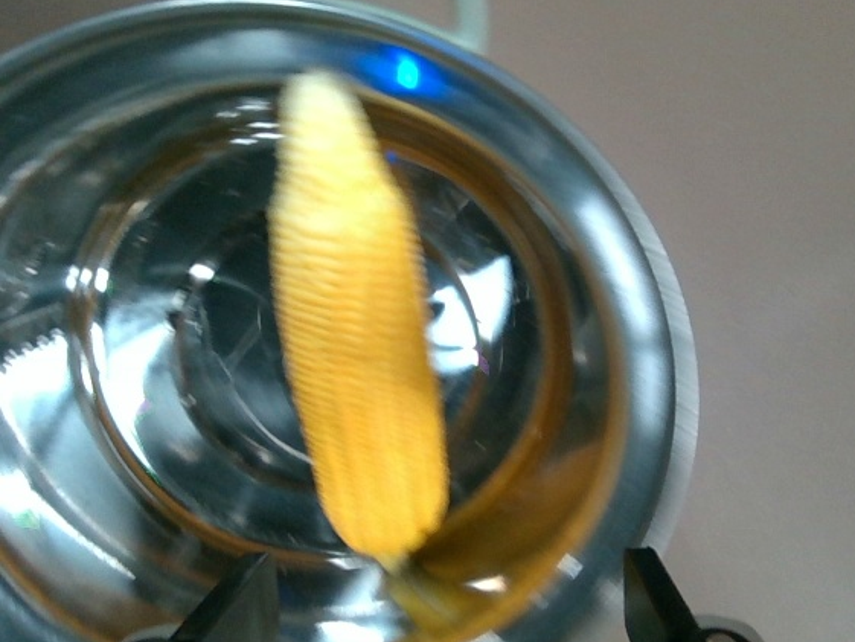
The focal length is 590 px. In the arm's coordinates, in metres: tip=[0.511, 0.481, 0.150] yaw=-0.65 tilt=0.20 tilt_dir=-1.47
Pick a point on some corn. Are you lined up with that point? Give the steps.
Corn: at (358, 372)
Where the gripper would land: (432, 418)
Error right in the image ≈ -0.030 m
Error up in the image ≈ 0.028 m
Image right, in the arm's axes = (cos(yaw), sin(yaw)) = (cos(-0.65), sin(-0.65)) = (0.796, -0.605)
Image up, in the arm's axes = (-sin(yaw), cos(yaw)) = (0.605, 0.796)
Move = error right * image right + error up * image up = -0.030 * (0.796, -0.605) + 0.028 * (0.605, 0.796) = (-0.007, 0.040) m
New position = tip + move = (0.511, 0.481) + (-0.007, 0.040) = (0.504, 0.521) m
Distance to move = sqrt((-0.007)^2 + 0.040^2) = 0.041 m
Lined up (within 0.02 m)? 0.041 >= 0.02, so no
